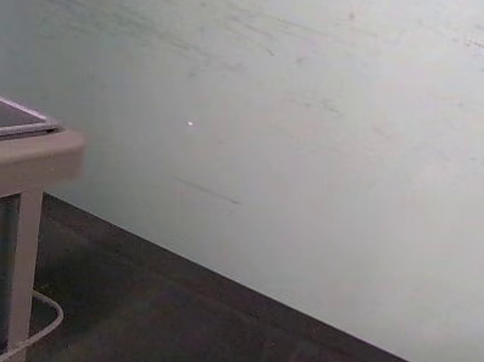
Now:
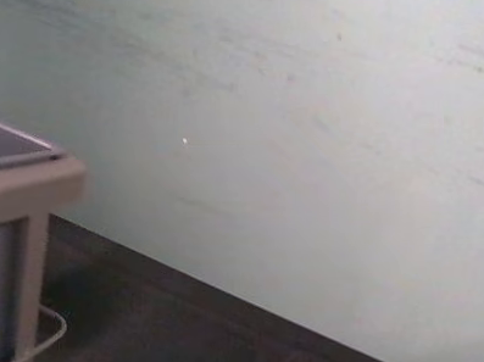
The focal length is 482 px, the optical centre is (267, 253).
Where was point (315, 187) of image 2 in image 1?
[323, 173]
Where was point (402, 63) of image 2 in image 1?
[417, 45]
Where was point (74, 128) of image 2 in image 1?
[76, 109]
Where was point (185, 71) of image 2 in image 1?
[191, 51]
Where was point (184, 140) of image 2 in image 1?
[190, 123]
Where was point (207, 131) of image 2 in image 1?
[213, 113]
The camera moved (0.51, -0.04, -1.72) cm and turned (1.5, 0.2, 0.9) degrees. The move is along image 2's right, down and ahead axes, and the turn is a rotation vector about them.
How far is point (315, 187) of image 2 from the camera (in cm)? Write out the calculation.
Match in image 1: (323, 173)
Lens distortion: small
With the camera's turn undone = (323, 173) rotated by (-1.5, -0.2, -0.9) degrees = (320, 185)
Shift in x = 320 - 315 = 5 px, too small to triangulate
Depth by eye: about 70.5 cm
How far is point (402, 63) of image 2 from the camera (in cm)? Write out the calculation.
Match in image 1: (417, 45)
Lens distortion: small
With the camera's turn undone = (417, 45) rotated by (-1.5, -0.2, -0.9) degrees = (410, 58)
Shift in x = 410 - 402 = 8 px, too small to triangulate
Depth by eye: about 61.5 cm
